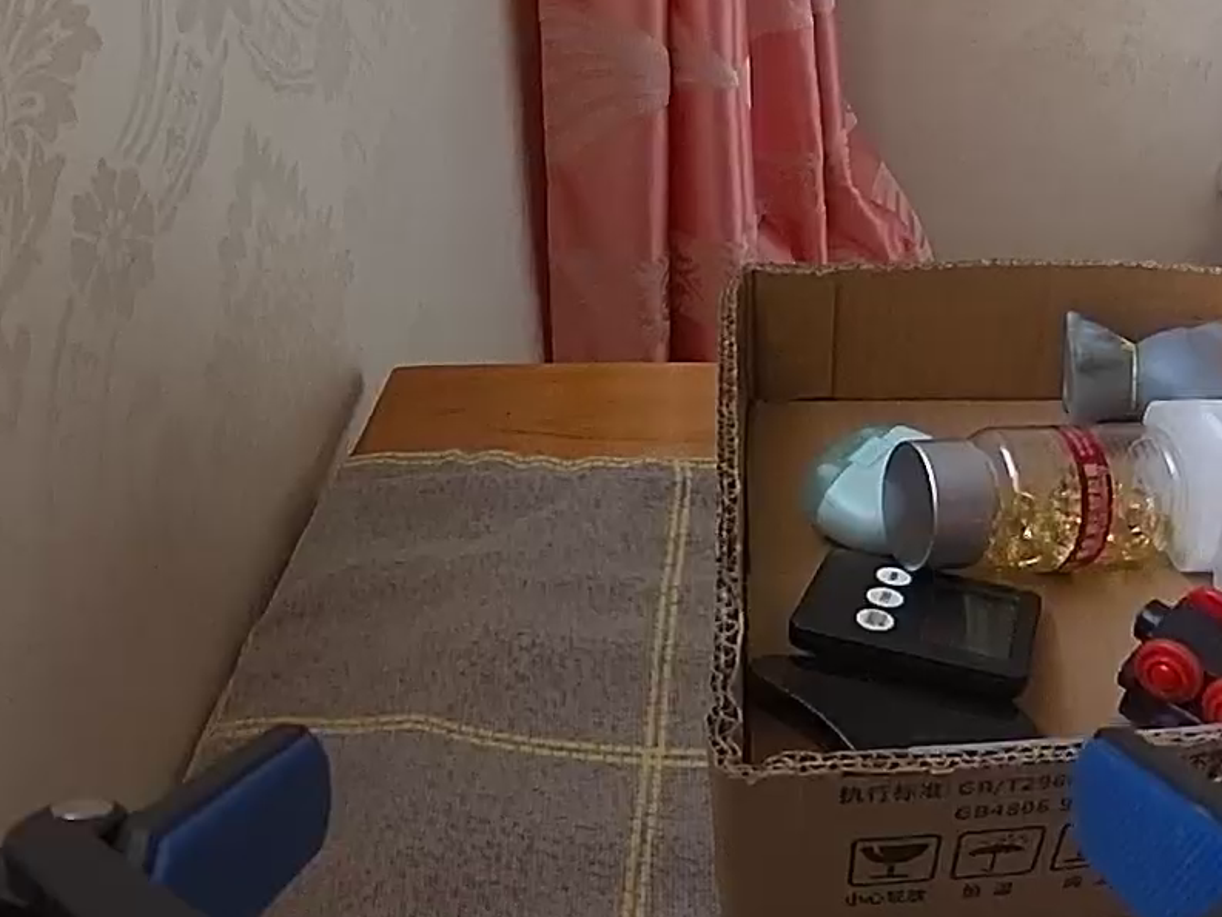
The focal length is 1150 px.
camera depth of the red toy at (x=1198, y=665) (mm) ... 270
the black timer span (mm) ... 68
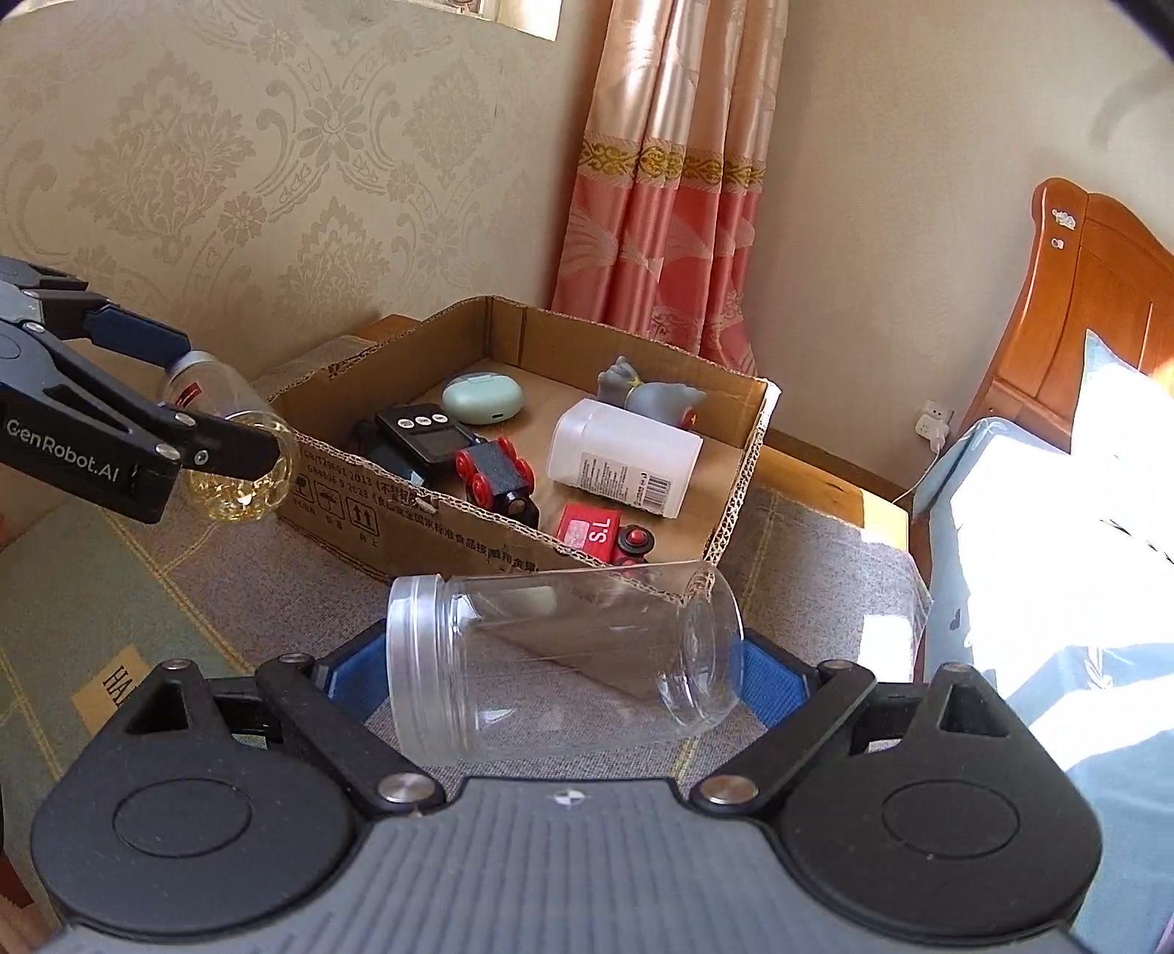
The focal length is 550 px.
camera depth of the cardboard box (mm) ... 255
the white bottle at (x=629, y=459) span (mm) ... 82
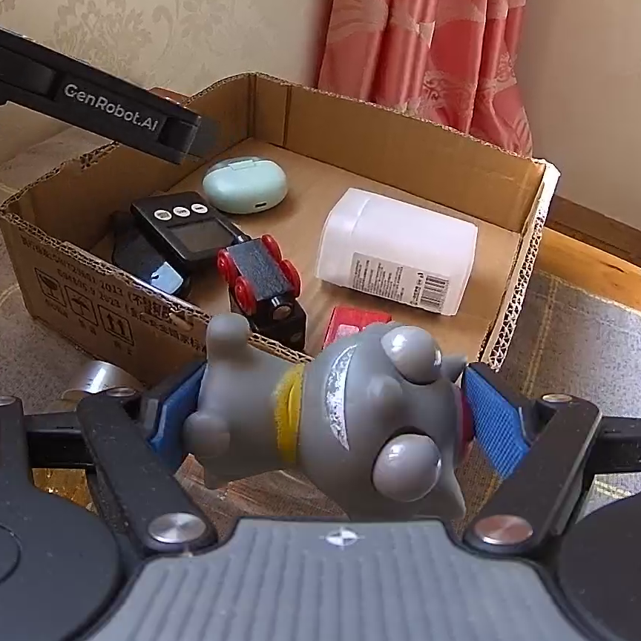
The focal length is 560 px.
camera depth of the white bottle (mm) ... 297
